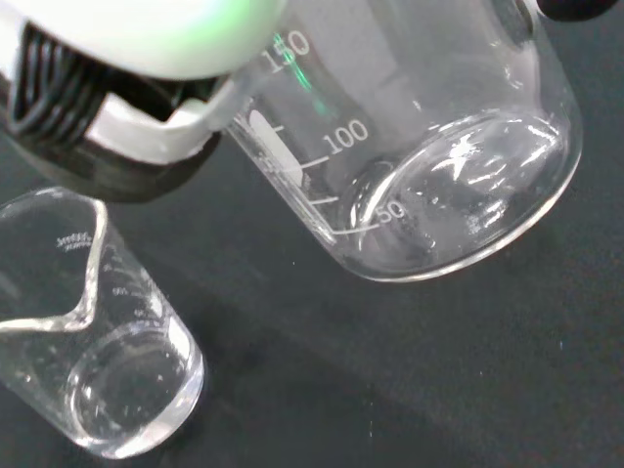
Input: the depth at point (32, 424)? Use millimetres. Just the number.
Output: 284
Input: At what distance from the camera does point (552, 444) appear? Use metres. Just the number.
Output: 0.22
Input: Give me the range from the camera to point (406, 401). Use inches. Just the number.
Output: 10
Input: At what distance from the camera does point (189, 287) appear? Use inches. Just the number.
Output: 13
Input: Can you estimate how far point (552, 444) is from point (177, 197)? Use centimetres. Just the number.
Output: 25
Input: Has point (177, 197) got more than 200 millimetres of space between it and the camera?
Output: Yes.
